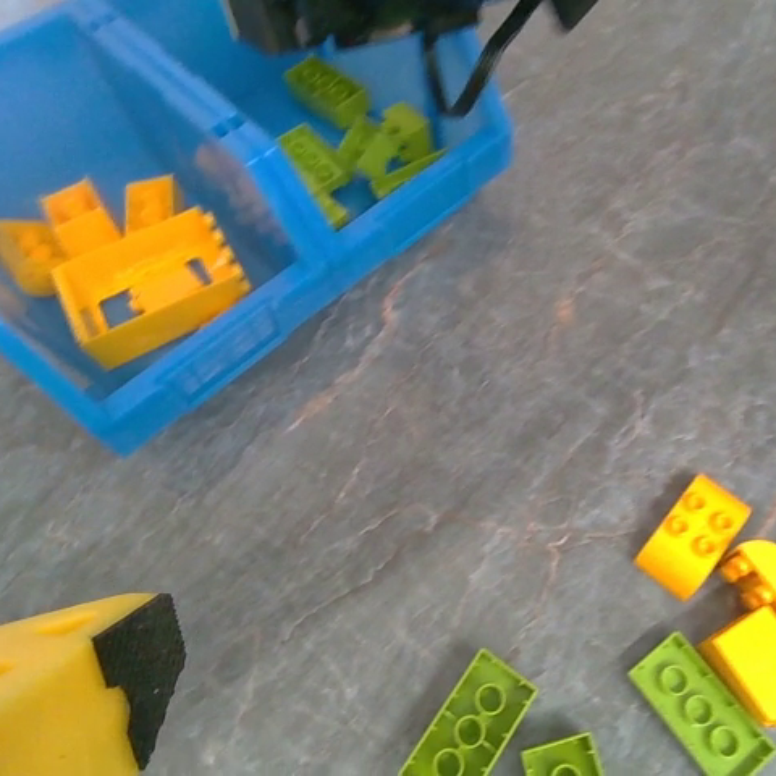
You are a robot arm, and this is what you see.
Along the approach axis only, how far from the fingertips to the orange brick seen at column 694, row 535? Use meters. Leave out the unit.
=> 0.189
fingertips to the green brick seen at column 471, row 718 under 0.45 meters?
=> yes
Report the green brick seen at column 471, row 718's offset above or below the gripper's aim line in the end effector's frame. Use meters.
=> 0.184 down
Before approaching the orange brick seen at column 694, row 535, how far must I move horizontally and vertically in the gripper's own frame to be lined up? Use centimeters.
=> 10.4 to the right / 13.4 down
